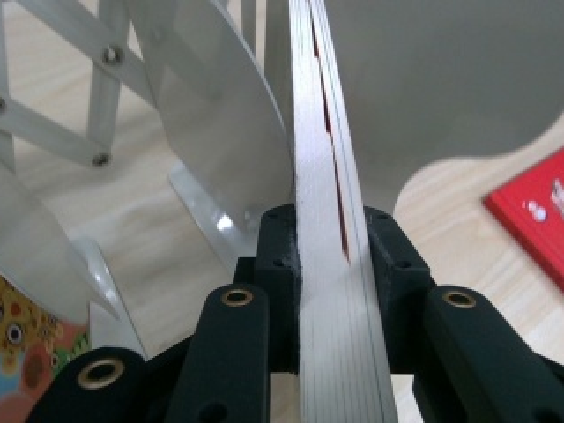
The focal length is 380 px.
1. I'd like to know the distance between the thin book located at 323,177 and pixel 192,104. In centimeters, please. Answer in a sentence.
The distance is about 8.3 cm.
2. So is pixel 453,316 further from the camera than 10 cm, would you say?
No
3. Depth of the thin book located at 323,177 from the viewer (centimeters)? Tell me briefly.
Approximately 10.4 cm.
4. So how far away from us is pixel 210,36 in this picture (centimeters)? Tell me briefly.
Close to 11.4 cm.
